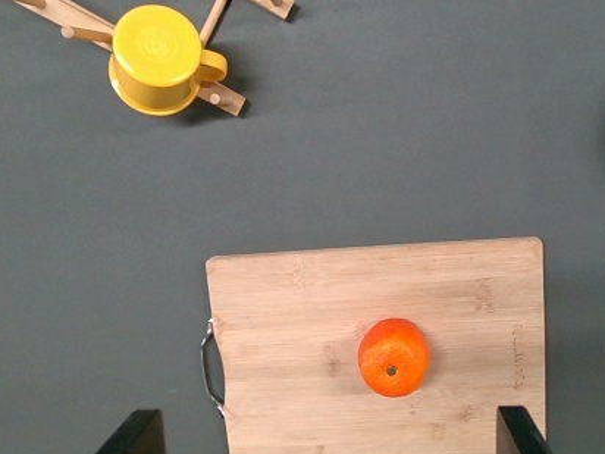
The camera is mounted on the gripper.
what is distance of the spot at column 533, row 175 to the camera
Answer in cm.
53.0
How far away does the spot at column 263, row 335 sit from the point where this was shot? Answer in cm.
58.8
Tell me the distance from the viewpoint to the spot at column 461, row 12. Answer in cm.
51.9
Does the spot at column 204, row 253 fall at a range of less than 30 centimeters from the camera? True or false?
False
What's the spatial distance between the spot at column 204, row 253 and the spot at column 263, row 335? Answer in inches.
4.0
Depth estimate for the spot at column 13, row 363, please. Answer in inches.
25.5
